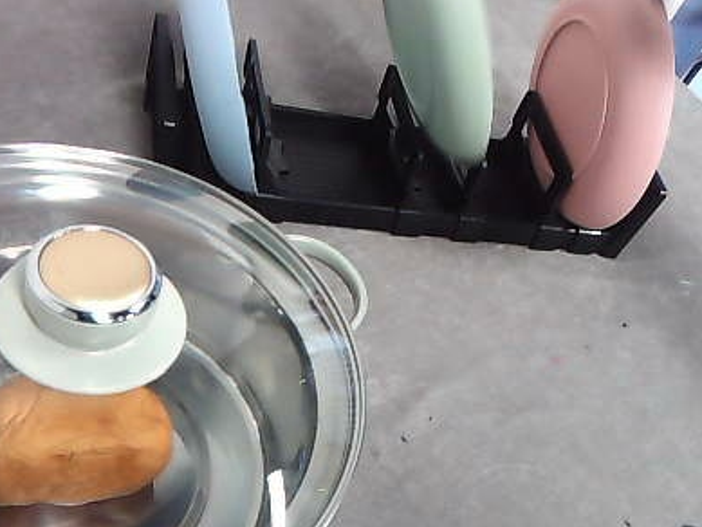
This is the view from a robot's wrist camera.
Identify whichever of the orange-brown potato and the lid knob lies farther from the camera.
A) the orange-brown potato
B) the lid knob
A) the orange-brown potato
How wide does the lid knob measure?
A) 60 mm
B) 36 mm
A) 60 mm
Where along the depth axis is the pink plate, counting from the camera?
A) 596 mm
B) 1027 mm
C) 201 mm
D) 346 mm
A) 596 mm
